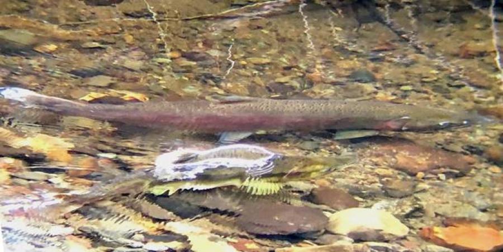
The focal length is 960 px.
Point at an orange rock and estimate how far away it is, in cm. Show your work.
Location: (421, 157)
Edges: (375, 152), (471, 164)
Apparent size = √((471 − 375)² + (164 − 152)²) = 97 px
Actual size ≈ 15.4 cm
Distance = focal length × actual size / apparent size = 960 × 15.4 / 97 = 152.4 cm
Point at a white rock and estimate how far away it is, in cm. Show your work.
Location: (366, 224)
Edges: (328, 221), (408, 228)
Apparent size = √((408 − 328)² + (228 − 221)²) = 80 px
Actual size ≈ 11.7 cm
Distance = focal length × actual size / apparent size = 960 × 11.7 / 80 = 140.4 cm
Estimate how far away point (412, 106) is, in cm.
161.5
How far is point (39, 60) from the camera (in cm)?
170.3
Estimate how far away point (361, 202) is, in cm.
144.6
